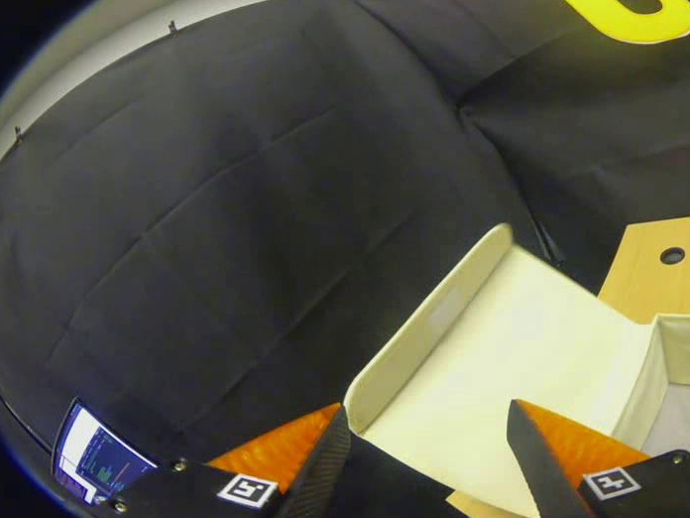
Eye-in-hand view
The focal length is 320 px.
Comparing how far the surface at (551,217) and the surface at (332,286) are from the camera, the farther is the surface at (551,217).
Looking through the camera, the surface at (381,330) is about 683 mm away.
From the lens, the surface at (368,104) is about 731 mm away.
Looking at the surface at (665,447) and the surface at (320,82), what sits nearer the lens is the surface at (665,447).
